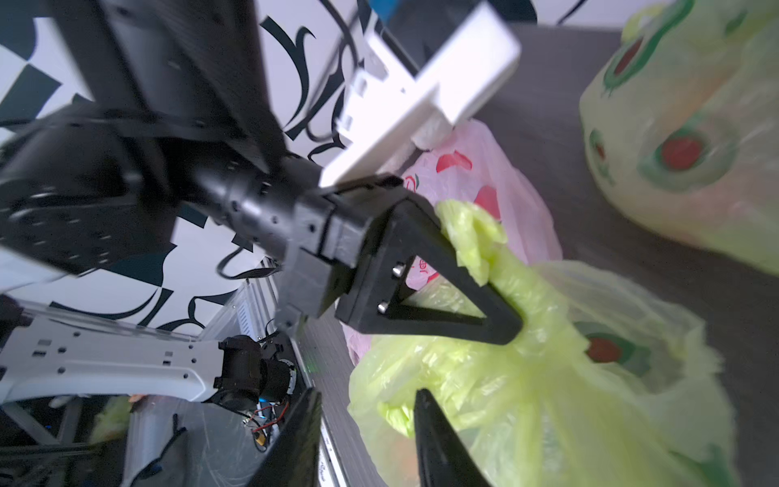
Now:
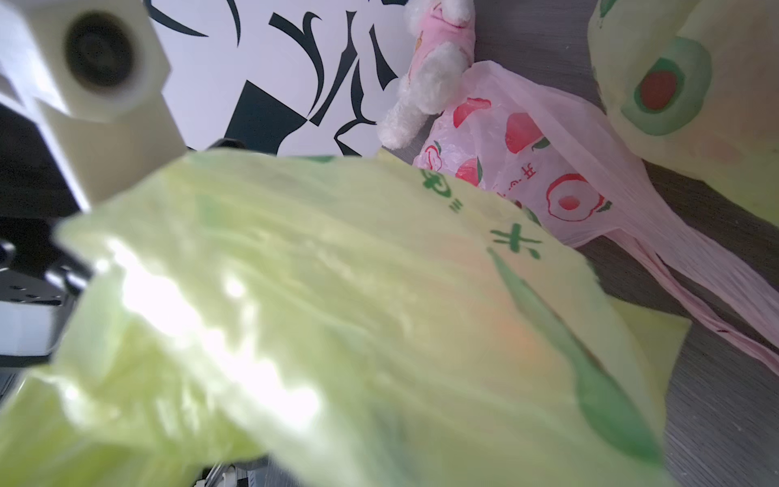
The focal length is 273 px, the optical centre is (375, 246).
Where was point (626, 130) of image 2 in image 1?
[637, 186]
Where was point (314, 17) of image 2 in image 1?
[308, 33]
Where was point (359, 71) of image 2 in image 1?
[343, 97]
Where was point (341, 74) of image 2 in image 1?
[325, 95]
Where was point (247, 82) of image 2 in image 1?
hidden
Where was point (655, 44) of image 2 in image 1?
[674, 116]
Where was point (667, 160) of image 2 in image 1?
[675, 217]
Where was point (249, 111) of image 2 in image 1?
hidden
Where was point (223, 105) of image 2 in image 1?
hidden
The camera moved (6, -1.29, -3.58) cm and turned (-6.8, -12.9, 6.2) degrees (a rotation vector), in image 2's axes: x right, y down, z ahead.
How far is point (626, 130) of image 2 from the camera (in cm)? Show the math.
Match in image 1: (637, 186)
Lens distortion: small
Without the rotation = (637, 186) rotated by (6.8, 12.9, -6.2) degrees = (796, 82)
Parallax in x = 796 - 626 = 170 px
Pixels from centre = 796 - 375 = 421 px
Depth = (focal length · move right - pixels from centre · move ahead) / parallax = (273 · 6 - 421 · (-3.58)) / 170 = (1638 - (-1507.18)) / 170 = 3145.18 / 170 = 18.5 cm
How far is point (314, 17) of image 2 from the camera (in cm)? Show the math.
Match in image 1: (308, 33)
Lens distortion: small, but non-square pixels can throw off triangulation
Estimated depth ≈ 51.5 cm
